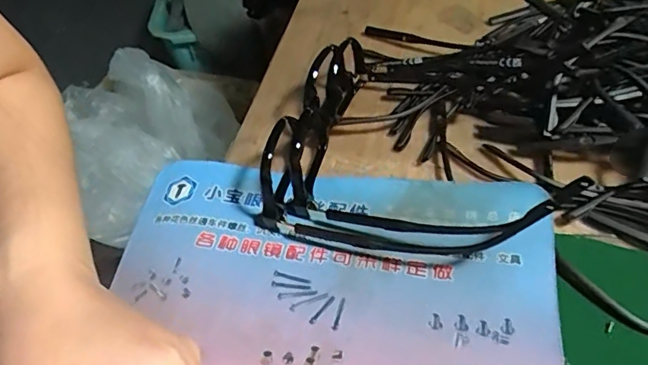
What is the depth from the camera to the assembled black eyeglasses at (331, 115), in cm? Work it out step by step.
Opposite edges: (313, 61), (563, 209)
True size across the view ≈ 17.7 cm
Size in the image = √((563 − 313)² + (209 − 61)²) = 291 px
Focal length ≈ 510 px
Distance from the camera = focal length × true size / size in the image = 510 × 17.7 / 291 = 31.0 cm
